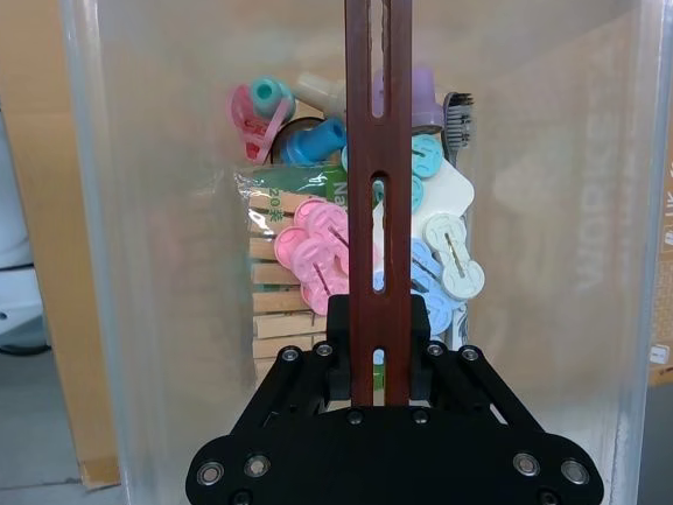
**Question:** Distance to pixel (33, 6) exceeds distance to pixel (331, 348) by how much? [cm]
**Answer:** 17.1 centimeters.

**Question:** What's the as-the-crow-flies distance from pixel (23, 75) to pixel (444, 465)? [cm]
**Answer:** 38.0 centimeters.

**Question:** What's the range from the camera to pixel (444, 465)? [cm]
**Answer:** 10.7 centimeters.

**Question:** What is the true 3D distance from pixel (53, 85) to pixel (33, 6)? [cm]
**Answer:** 5.2 centimeters.

